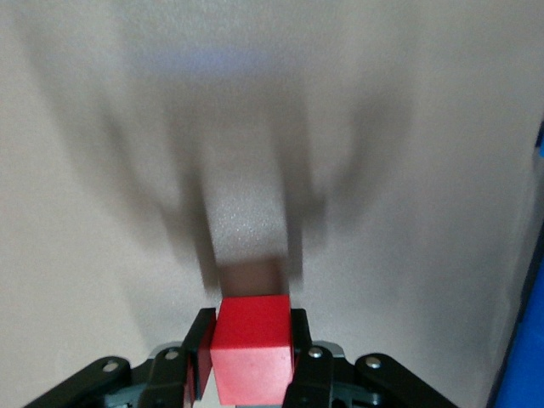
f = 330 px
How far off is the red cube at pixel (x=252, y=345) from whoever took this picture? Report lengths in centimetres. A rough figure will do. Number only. 14
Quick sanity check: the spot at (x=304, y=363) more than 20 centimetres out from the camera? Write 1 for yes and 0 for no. 0
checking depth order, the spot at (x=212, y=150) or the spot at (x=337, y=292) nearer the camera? spot at (x=212, y=150)
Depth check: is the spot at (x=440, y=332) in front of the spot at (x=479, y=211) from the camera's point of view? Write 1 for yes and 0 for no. 0
